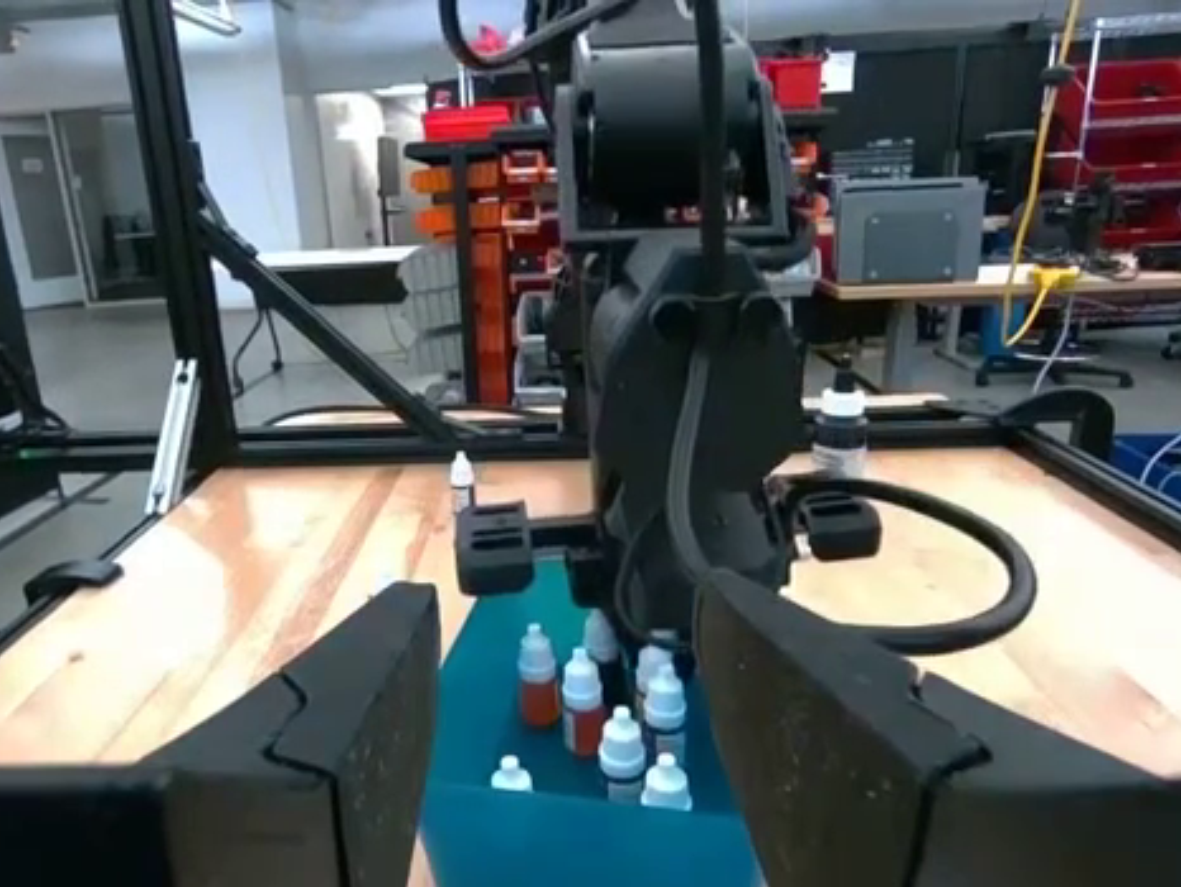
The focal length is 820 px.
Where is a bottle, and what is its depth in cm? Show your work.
Location: (541, 688)
Edges: (534, 624), (541, 725)
Size in the image = sqrt((541 - 534)^2 + (725 - 624)^2) = 101 px
True size ≈ 4.8 cm
Distance = focal length * true size / size in the image = 820 * 4.8 / 101 = 39.0 cm
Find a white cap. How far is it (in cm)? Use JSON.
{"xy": [665, 781], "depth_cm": 32.3}
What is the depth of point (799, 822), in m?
0.078
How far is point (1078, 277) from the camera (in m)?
2.335
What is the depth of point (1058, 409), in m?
0.752
